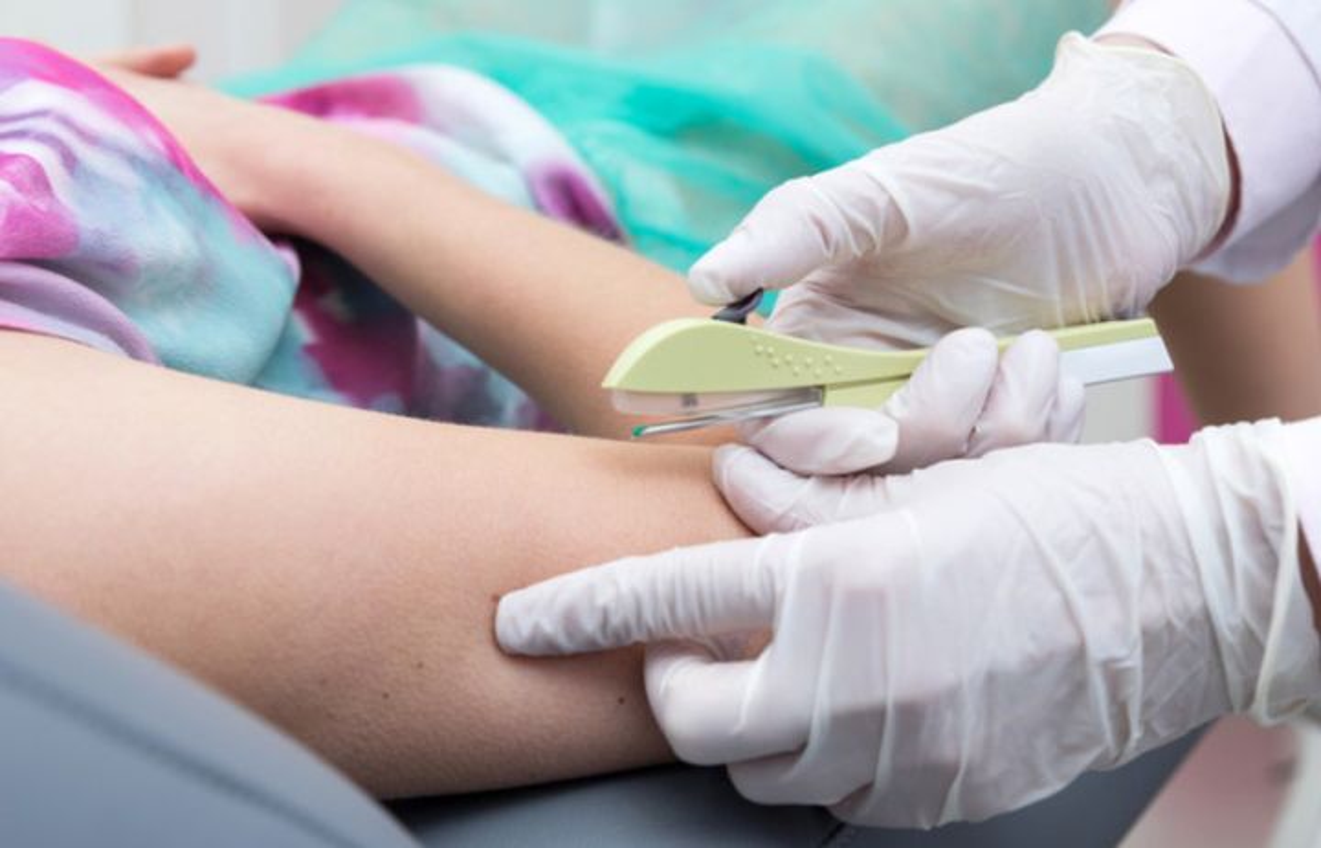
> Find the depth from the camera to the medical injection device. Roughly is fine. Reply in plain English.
Along the camera's viewing axis, the medical injection device is 55 cm out.
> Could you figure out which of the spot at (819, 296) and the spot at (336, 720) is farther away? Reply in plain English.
Of the spot at (819, 296) and the spot at (336, 720), the more distant from the viewpoint is the spot at (819, 296).
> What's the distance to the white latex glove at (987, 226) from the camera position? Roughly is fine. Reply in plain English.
Relative to the camera, the white latex glove at (987, 226) sits at a depth of 59 cm.
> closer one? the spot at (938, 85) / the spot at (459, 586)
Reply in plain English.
Of the spot at (938, 85) and the spot at (459, 586), nearest the camera position is the spot at (459, 586).
